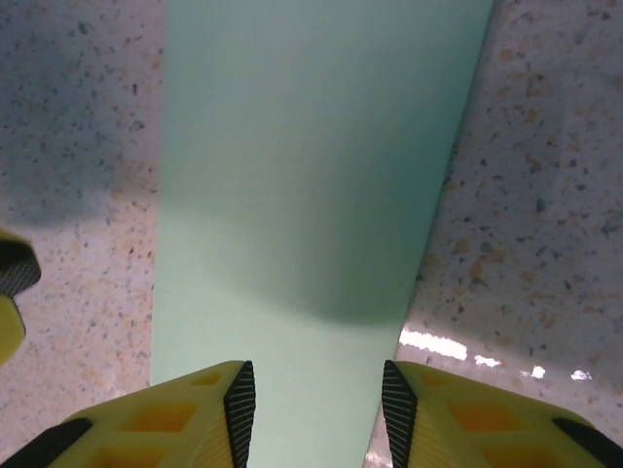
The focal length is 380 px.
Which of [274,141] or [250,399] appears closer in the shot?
[250,399]

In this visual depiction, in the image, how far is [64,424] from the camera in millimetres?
62

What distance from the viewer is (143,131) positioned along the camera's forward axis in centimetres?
13.2

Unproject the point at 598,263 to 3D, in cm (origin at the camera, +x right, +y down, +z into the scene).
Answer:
(6.7, 0.6, 8.9)

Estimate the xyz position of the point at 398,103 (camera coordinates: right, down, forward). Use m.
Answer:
(0.022, -0.034, 0.097)

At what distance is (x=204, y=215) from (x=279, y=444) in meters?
0.090

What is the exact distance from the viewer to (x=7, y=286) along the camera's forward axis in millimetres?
126

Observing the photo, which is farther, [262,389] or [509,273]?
[262,389]

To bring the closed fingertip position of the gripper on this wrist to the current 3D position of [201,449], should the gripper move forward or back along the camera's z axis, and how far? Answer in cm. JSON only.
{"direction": "back", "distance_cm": 3.7}

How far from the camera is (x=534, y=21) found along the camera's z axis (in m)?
0.082

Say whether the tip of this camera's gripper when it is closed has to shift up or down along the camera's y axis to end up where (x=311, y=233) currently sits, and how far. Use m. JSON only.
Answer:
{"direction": "up", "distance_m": 0.036}

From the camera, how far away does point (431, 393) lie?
0.232ft

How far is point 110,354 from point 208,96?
0.410 feet

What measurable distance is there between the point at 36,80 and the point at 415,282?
0.160 metres

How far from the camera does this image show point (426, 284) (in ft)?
0.349

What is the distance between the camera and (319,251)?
117 millimetres

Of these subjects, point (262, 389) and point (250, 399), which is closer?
point (250, 399)

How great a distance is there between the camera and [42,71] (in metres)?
0.144

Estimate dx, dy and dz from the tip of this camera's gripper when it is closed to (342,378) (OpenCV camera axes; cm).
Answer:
(0.8, 1.2, 3.2)

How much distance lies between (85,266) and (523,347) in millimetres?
167

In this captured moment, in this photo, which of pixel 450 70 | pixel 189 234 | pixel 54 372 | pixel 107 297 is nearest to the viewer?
pixel 450 70

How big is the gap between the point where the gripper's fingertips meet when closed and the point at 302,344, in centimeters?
3.5

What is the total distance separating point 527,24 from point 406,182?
0.142ft

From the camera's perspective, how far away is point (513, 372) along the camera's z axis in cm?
10.3

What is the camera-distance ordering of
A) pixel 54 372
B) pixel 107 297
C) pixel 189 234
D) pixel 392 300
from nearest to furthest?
pixel 392 300, pixel 189 234, pixel 107 297, pixel 54 372

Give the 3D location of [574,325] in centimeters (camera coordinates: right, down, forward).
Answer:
(6.5, 2.2, 9.4)

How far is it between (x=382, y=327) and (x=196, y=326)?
73mm
